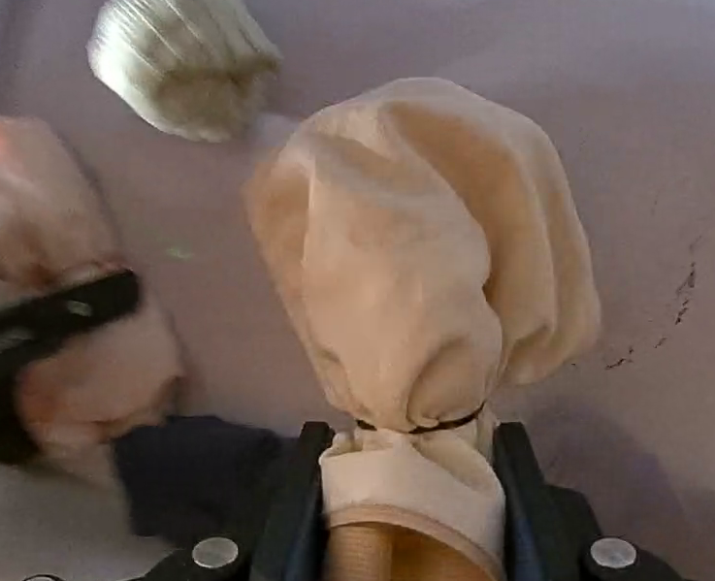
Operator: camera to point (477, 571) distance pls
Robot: Looks like 9.6 centimeters.
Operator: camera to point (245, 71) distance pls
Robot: Looks like 21.2 centimeters.
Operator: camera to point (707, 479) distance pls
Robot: Looks like 16.9 centimeters.
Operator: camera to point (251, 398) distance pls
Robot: Looks like 22.3 centimeters.
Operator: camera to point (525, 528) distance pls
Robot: Looks like 8.6 centimeters.
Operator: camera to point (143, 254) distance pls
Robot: Looks like 24.3 centimeters.
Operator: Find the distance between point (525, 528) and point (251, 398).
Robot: Approximately 15.1 centimeters.
